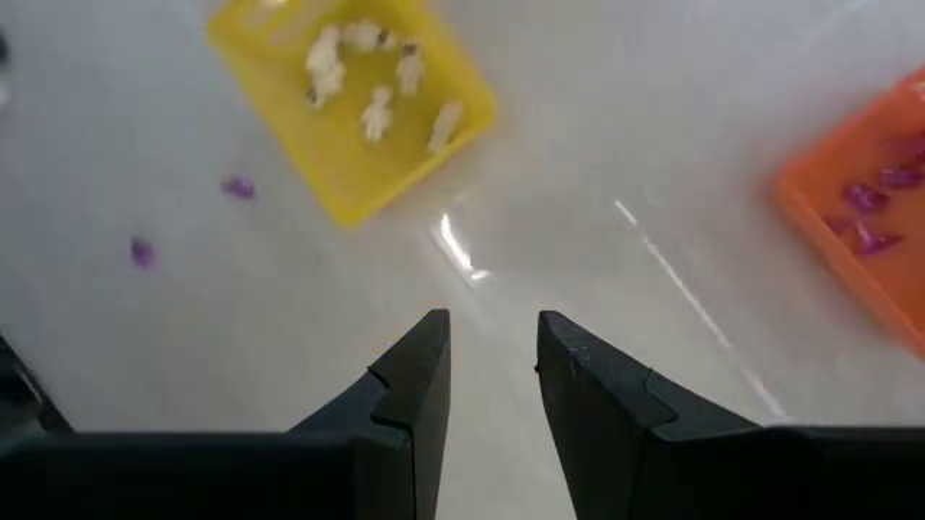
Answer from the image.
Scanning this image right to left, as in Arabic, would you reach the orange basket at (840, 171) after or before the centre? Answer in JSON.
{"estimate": "before"}
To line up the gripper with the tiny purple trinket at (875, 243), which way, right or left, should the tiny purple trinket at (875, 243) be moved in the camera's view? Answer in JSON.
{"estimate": "left"}
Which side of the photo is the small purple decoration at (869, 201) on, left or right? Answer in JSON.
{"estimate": "right"}
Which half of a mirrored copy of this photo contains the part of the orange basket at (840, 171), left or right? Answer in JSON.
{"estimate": "left"}
